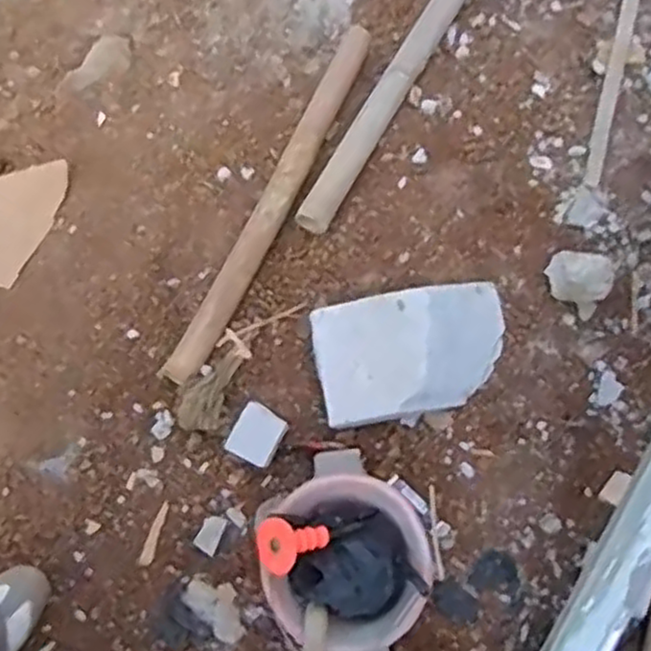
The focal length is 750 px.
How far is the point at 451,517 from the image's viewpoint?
126.7cm

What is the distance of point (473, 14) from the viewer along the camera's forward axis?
1.617m

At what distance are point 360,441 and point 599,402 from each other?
0.436 m

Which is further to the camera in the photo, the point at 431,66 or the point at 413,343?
the point at 431,66

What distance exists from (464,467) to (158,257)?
26.67 inches

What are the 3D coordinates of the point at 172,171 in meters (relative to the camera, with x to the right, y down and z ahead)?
(-0.303, -0.304, 1.488)

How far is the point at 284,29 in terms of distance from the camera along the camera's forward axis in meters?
1.604

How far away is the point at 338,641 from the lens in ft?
3.540

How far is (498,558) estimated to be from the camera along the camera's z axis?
123.9 centimetres

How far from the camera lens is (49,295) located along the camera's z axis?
137.2 cm

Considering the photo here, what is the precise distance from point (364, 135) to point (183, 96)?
0.396 meters

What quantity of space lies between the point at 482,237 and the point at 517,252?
0.229 feet

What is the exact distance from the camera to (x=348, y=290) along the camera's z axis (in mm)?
1398

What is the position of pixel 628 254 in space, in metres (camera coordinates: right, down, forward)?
(0.573, -0.134, 1.440)

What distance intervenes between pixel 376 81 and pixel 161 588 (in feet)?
3.380

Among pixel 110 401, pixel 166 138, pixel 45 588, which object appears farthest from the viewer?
pixel 166 138

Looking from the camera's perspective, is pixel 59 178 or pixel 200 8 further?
pixel 200 8

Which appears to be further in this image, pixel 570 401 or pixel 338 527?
pixel 570 401

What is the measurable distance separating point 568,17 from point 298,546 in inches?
48.80

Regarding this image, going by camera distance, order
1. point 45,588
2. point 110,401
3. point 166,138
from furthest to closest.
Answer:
point 166,138 > point 110,401 > point 45,588

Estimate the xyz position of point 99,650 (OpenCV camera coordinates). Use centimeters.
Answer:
(-35.6, 51.2, 117.4)

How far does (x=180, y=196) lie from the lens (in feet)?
4.820

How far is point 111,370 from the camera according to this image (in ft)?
4.388
